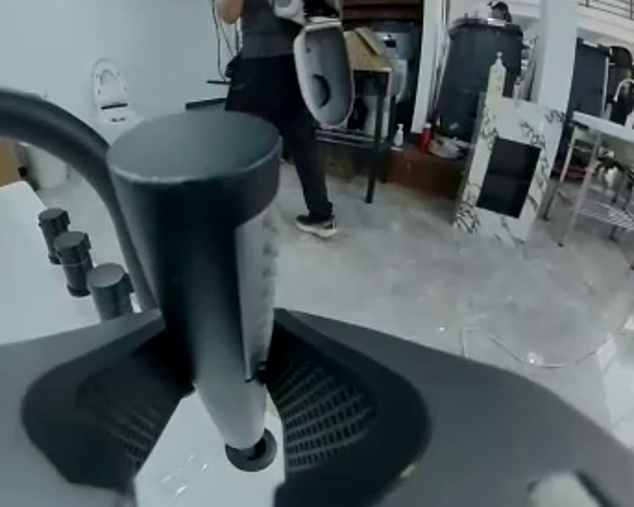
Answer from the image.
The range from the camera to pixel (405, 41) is 2413 millimetres.
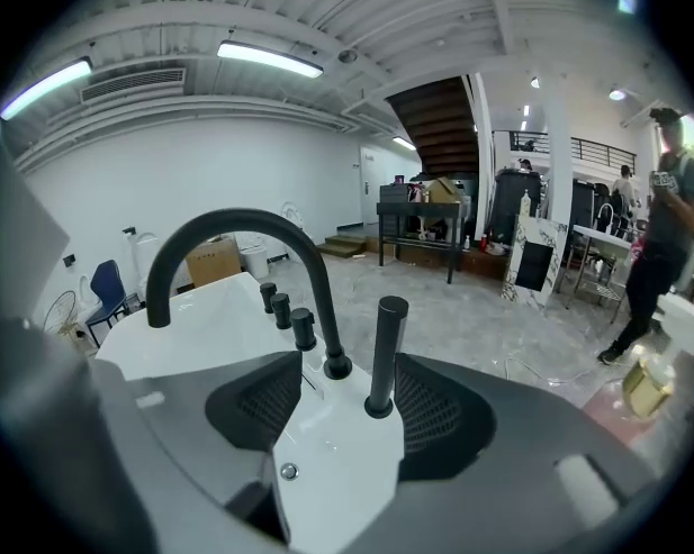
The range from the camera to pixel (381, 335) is 166 millimetres.
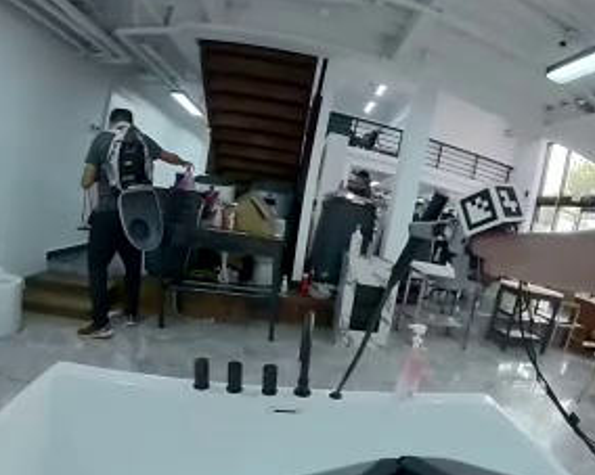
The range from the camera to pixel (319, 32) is 2909 millimetres.
